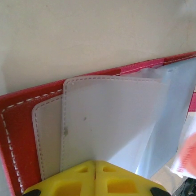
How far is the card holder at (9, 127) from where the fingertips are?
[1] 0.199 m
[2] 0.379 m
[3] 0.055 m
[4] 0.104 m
[3]
